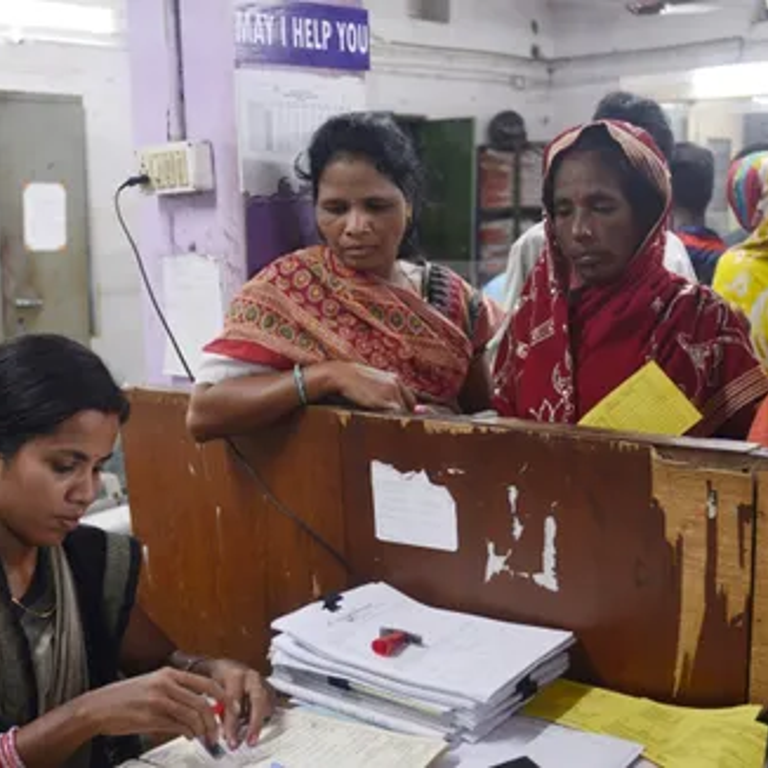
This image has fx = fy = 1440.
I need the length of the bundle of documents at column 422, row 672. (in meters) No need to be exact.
~0.4 m
